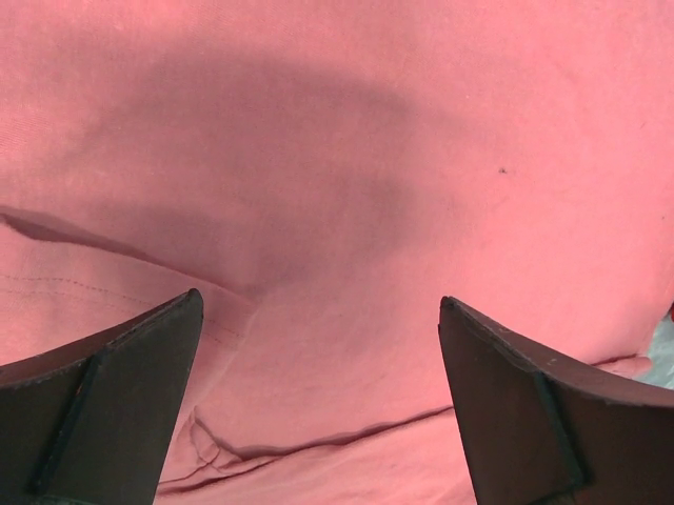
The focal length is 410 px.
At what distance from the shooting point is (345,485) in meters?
0.265

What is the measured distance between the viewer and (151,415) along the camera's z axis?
109 millimetres

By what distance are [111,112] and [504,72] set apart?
173 mm

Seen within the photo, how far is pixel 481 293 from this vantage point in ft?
0.827

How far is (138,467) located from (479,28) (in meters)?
0.208

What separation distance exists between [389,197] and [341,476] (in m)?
0.180

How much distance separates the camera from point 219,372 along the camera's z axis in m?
0.191

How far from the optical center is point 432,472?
0.306 metres

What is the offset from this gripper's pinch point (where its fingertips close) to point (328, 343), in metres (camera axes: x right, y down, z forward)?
(0.002, 0.028, 0.064)

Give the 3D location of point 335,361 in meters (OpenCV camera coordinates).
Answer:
(0.000, 0.057, 0.220)

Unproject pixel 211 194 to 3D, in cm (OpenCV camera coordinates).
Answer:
(-4.8, -2.4, 15.9)

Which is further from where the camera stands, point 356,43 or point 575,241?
point 575,241

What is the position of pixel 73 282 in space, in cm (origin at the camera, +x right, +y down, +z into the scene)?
(-9.6, 1.0, 15.0)

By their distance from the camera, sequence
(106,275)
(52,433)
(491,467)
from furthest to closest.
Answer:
1. (106,275)
2. (491,467)
3. (52,433)

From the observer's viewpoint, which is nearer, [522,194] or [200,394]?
[200,394]

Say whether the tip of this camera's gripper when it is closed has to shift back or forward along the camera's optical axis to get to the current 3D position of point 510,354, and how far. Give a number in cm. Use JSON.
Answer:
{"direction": "back", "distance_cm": 5.8}

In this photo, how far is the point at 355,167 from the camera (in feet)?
0.597

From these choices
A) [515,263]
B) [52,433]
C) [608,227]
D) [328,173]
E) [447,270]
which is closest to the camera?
[52,433]

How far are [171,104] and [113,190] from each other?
36 mm

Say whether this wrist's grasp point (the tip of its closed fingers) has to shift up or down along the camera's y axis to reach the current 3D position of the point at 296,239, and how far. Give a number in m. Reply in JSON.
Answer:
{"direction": "up", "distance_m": 0.025}

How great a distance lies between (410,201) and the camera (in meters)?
0.202

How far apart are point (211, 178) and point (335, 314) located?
9.1cm

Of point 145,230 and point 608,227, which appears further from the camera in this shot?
point 608,227

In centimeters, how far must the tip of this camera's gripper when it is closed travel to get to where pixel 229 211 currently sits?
5.3

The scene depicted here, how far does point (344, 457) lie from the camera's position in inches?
9.96

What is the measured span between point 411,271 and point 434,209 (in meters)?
0.035

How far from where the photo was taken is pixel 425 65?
17.8cm
